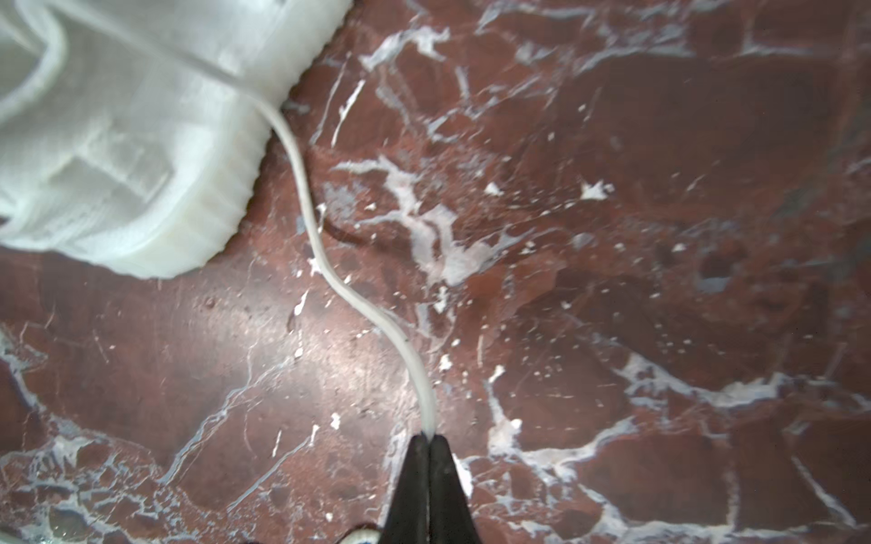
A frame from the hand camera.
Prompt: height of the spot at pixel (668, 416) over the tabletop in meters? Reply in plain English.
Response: It's 0.000 metres up.

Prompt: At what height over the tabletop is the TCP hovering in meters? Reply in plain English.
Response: The tips are 0.070 metres up.

